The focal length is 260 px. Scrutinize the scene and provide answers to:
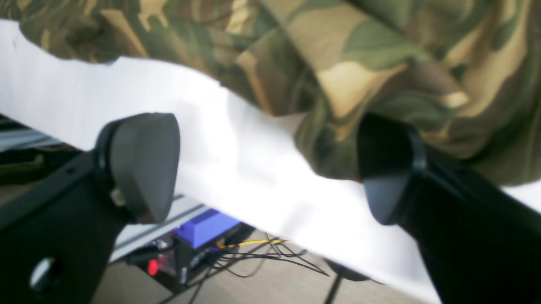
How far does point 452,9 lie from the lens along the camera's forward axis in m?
0.100

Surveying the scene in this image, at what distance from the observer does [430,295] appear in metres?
0.127

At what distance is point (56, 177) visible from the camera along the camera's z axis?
0.212 feet

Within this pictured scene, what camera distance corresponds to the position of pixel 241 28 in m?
0.138

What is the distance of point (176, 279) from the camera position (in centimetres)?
66.4

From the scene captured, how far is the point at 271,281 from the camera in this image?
111.9 centimetres

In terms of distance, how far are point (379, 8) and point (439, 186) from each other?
7.9 cm

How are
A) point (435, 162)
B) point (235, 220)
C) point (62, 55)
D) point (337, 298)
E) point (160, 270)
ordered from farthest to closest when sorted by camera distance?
point (337, 298), point (160, 270), point (235, 220), point (62, 55), point (435, 162)

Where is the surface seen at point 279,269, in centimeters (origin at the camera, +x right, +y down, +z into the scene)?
(3.5, 47.9, 108.5)

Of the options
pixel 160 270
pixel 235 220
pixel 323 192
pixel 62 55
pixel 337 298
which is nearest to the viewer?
pixel 323 192

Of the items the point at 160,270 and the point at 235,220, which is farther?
the point at 160,270

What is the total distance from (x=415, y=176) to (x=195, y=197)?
0.510 ft

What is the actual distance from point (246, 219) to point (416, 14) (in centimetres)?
14.1

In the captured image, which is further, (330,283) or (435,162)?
(330,283)

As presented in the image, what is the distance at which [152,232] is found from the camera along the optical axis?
12.03 inches

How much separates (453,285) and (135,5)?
0.209 metres

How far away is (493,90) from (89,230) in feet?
0.460

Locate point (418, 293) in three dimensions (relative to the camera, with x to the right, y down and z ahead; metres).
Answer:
(0.072, 0.069, 0.130)

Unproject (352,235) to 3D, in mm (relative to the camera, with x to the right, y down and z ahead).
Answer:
(43, 44, 139)

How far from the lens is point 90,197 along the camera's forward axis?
0.218ft

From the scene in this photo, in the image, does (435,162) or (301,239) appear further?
(301,239)

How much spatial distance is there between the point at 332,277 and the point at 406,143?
1036mm

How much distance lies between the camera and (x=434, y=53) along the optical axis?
97 mm
